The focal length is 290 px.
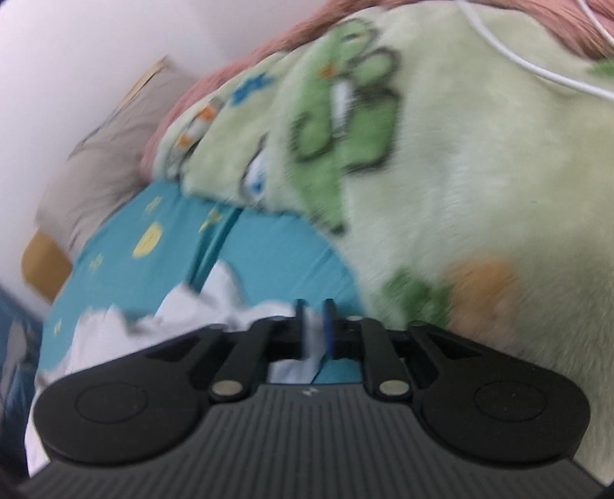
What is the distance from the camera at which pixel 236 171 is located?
312 mm

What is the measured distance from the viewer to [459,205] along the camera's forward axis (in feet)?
0.302

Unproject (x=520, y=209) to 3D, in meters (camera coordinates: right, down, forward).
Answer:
(0.064, -0.009, 0.070)

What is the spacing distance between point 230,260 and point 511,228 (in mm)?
274

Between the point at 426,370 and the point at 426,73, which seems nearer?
the point at 426,370

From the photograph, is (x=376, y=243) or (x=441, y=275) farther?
(x=376, y=243)

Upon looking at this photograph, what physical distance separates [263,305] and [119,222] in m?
0.576

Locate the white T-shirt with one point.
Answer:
(215, 303)

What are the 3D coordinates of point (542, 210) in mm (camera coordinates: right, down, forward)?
(68, -8, 63)

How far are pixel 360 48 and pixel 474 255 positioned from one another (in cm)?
16.3

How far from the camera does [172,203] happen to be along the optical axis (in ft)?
1.623

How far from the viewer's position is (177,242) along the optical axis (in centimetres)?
38.0

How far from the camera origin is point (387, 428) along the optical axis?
4.4 cm

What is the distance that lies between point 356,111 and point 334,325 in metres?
0.122

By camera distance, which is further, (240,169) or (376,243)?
(240,169)

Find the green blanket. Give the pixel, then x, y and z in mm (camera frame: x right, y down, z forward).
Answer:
[441,161], at (52, -31, 103)

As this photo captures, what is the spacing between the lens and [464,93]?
9.5 centimetres

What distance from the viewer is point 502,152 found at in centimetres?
7.8

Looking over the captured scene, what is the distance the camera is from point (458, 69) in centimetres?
10.0
